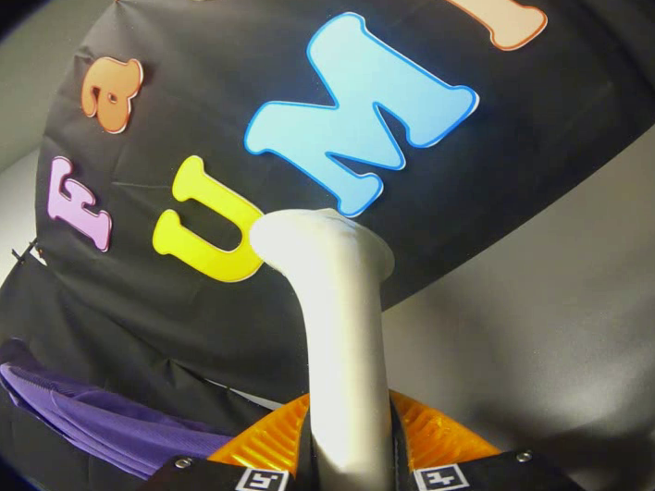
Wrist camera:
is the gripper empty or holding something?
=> Holding something white
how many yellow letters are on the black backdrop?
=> There is one yellow letter, a U.
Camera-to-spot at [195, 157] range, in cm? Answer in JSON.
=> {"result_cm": 61.1}
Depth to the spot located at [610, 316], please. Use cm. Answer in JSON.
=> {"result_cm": 14.2}
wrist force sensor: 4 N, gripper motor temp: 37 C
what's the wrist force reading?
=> 4 N
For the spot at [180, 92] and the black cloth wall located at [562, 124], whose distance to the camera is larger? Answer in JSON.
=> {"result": "spot at [180, 92]"}
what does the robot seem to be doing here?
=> It seems to be holding a smooth white object up near a black backdrop with colourful letters on it.
